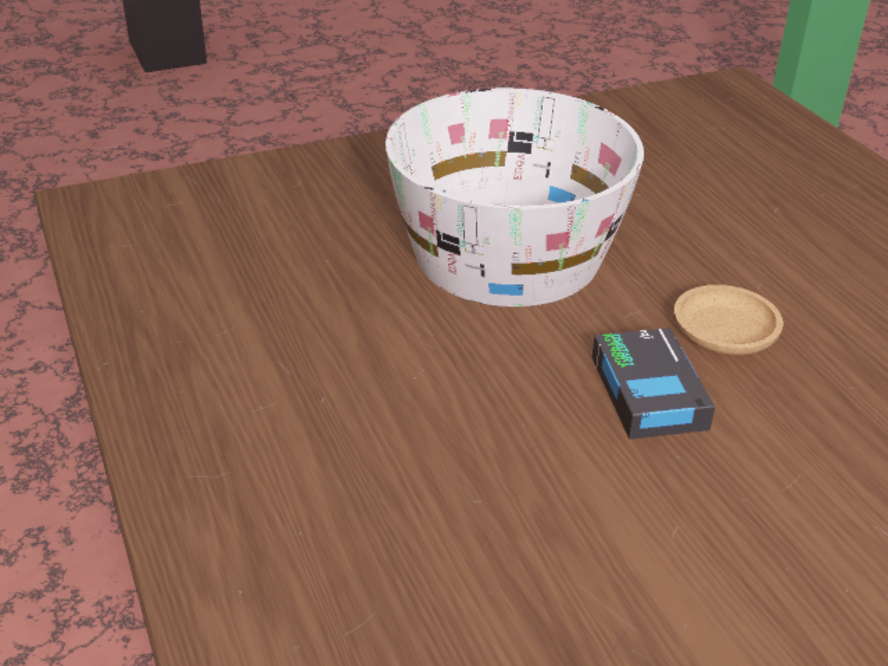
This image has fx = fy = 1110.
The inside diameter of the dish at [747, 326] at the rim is 74 mm.
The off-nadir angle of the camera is 53°.
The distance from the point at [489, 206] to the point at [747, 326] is 233 mm.
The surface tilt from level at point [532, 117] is 80°.
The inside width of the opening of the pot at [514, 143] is 200 mm.
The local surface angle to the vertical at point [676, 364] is 90°.
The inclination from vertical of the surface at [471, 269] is 15°.
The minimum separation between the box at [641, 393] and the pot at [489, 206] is 69 mm.
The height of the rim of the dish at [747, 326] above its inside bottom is 13 mm.
